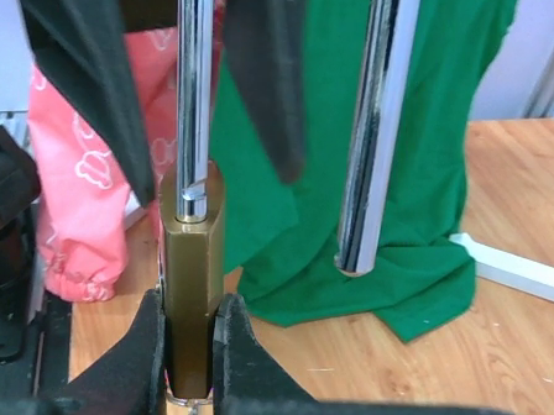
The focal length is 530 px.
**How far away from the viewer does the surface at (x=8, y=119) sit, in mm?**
I'd estimate 691 mm.

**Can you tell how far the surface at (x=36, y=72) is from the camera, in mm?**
Around 394 mm.

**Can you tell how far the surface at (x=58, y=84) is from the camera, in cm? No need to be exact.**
The depth is 18 cm.

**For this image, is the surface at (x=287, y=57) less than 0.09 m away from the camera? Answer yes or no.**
no

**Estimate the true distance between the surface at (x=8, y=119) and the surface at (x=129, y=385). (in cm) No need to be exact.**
Best guess: 72 cm.

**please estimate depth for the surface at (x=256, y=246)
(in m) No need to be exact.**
Maybe 0.38 m.

